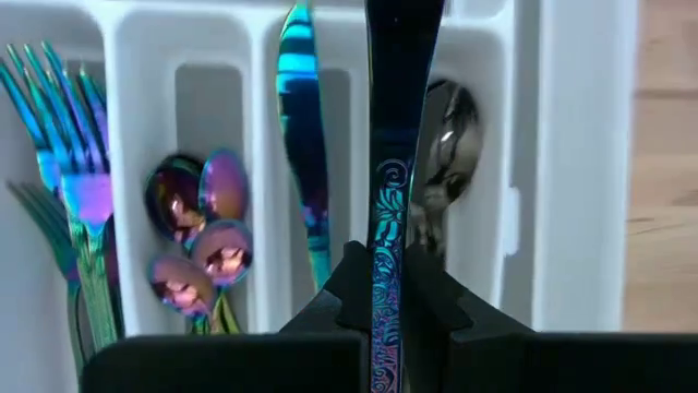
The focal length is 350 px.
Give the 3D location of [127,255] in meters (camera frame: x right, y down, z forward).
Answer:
(-0.097, 0.024, 0.152)

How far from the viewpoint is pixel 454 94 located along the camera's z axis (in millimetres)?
173

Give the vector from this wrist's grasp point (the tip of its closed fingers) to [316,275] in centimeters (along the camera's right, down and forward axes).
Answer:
(-2.8, 1.9, 7.0)

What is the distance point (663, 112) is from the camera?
221mm

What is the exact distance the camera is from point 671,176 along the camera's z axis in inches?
8.93

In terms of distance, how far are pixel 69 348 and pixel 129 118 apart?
0.13 m

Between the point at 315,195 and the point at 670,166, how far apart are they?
0.23 metres

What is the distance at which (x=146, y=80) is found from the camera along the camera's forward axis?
0.15m

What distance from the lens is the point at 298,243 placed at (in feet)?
0.61

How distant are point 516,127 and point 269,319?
17.3 cm

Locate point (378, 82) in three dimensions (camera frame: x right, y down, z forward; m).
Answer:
(0.006, -0.026, 0.077)

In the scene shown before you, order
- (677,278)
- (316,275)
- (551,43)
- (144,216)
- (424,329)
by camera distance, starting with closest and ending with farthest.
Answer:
(424,329) → (144,216) → (316,275) → (551,43) → (677,278)

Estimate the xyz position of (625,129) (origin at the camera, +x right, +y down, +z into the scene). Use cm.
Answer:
(17.1, -4.4, 21.8)

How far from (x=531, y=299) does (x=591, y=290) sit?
4.4 cm

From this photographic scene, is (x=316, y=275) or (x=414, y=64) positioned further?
(x=316, y=275)

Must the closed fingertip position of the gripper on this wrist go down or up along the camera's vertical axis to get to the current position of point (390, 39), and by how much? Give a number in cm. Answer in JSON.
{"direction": "up", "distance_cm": 5.3}

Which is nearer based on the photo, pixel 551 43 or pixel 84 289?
pixel 84 289

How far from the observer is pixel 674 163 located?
226 mm

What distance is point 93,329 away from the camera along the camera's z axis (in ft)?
0.54

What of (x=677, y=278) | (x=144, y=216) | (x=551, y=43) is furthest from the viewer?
(x=677, y=278)

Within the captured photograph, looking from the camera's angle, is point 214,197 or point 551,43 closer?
point 214,197

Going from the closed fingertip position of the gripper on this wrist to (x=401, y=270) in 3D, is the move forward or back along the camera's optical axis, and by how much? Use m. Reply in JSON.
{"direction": "back", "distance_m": 0.024}

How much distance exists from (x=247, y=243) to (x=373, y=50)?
120 mm

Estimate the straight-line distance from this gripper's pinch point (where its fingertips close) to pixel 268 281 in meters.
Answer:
0.08

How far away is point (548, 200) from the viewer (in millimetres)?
215

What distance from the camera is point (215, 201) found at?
0.17 meters

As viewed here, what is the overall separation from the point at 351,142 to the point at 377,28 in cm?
11.5
